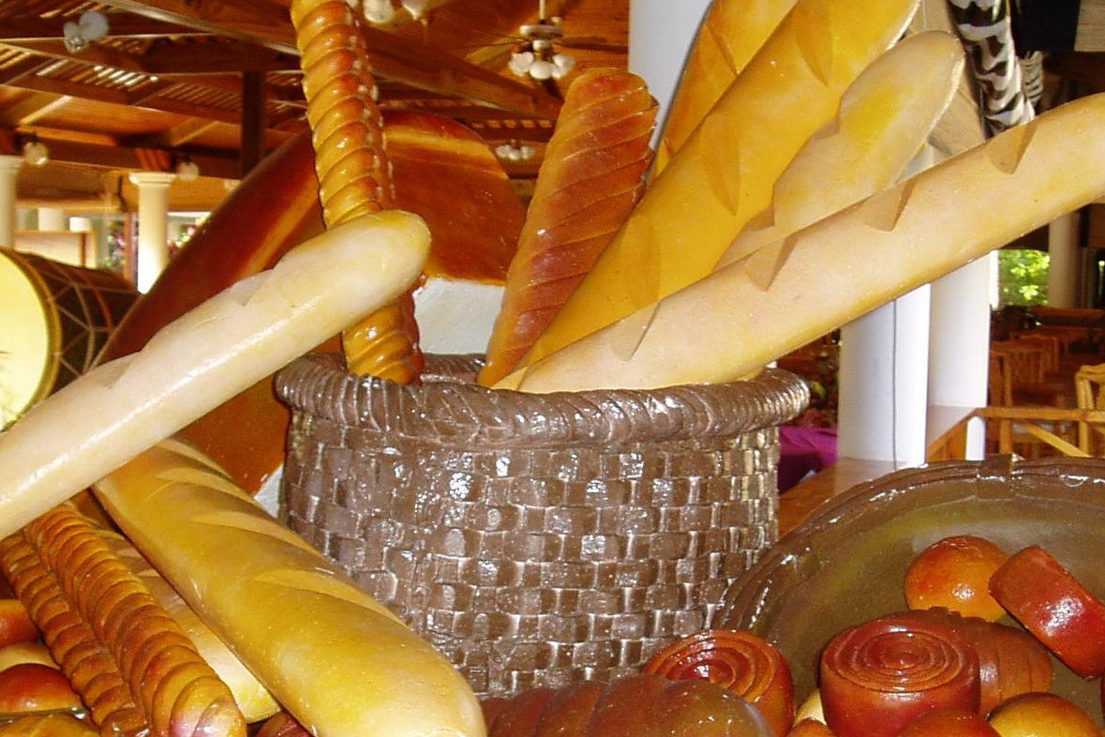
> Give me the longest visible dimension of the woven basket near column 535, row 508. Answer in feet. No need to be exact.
1
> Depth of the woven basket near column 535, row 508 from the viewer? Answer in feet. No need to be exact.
4
